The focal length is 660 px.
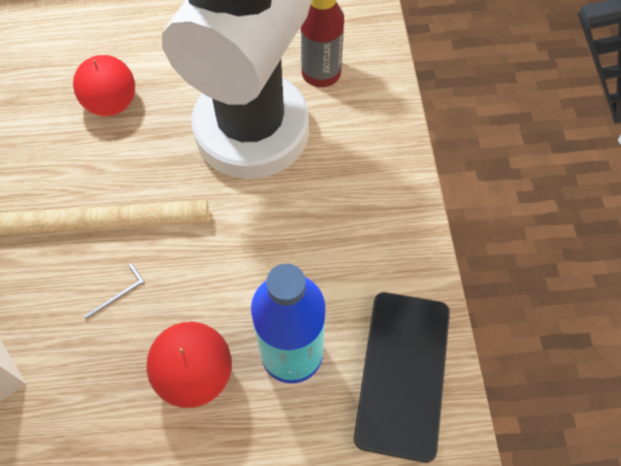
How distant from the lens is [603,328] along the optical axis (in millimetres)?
1503

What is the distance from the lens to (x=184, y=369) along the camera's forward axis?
0.586 metres

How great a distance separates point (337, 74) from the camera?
816 millimetres

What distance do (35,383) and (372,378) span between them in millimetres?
336

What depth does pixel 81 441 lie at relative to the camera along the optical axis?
626mm

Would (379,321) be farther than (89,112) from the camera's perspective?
No

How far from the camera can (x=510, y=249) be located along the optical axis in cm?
159.4

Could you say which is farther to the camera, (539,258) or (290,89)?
(539,258)

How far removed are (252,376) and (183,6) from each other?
0.358 metres

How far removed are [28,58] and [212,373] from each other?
51.7 cm

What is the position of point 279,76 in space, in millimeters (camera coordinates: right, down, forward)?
(-32, -164, 690)

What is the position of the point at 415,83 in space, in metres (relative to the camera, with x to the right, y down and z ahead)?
(0.131, -0.186, 0.827)

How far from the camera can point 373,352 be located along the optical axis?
659mm

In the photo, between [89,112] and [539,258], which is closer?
[89,112]

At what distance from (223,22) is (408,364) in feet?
1.200

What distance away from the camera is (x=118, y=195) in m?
0.752

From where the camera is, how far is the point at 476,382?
654 millimetres
